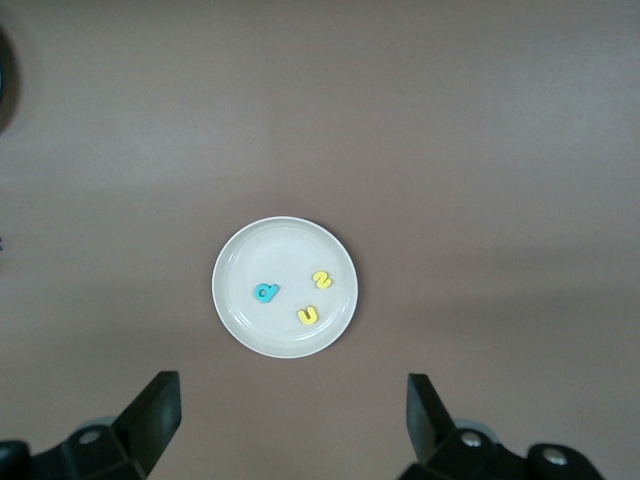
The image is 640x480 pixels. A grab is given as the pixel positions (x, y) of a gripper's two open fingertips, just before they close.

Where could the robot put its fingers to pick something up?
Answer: [[300, 301], [304, 357]]

